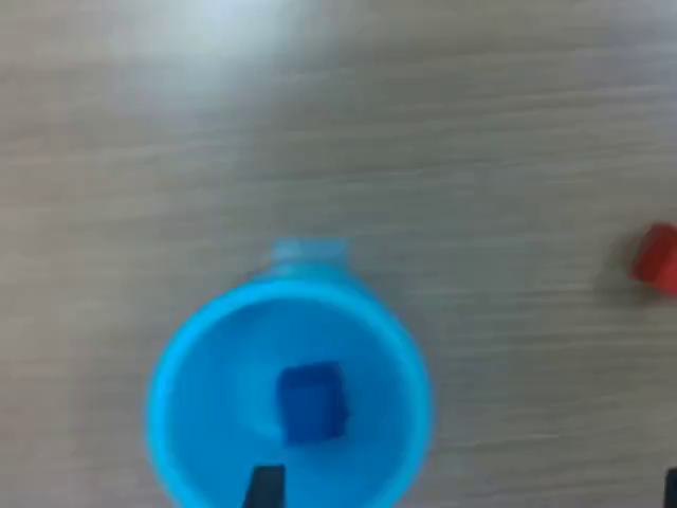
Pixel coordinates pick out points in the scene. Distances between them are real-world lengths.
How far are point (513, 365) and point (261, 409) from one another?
0.12 meters

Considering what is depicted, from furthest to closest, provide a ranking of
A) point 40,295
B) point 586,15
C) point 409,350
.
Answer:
point 40,295, point 586,15, point 409,350

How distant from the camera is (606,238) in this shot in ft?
0.95

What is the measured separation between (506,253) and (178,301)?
0.495ft

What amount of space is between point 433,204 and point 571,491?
155 millimetres

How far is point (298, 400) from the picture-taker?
277mm

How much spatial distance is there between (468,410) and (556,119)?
13.8 cm

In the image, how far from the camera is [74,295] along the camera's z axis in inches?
11.72

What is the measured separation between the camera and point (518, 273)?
0.29m

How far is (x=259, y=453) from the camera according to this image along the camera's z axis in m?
0.29

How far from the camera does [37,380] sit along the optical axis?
306 millimetres

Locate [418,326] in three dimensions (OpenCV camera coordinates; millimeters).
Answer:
(37, 33, 299)

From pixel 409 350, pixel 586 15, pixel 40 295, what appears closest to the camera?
pixel 409 350

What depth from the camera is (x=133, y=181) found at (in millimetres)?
288

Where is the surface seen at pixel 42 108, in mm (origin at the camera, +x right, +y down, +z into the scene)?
(-127, -64, 282)

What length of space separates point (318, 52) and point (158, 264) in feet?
0.39

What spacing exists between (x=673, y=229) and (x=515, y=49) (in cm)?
10.0

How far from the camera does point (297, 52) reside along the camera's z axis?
0.28 meters

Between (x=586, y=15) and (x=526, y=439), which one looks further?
(x=526, y=439)

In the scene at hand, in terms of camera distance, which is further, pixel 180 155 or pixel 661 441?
pixel 661 441

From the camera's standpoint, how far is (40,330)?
30.1 centimetres

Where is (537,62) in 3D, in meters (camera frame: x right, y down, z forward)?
(0.085, -0.082, 0.276)

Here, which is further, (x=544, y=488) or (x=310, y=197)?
(x=544, y=488)
